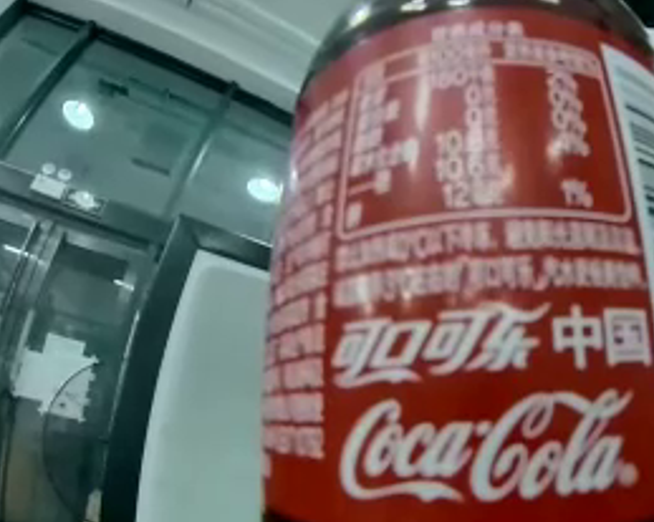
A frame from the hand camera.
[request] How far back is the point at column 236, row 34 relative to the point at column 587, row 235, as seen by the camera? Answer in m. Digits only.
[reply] 3.62
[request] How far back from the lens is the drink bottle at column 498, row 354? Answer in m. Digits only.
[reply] 0.07
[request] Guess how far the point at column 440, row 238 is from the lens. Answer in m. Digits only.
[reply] 0.08
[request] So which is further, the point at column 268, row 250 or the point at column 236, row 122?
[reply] point at column 236, row 122
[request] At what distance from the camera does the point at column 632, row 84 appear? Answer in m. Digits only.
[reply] 0.08
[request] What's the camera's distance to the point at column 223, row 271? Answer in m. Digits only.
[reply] 0.30
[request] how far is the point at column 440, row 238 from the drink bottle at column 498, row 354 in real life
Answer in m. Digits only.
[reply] 0.03
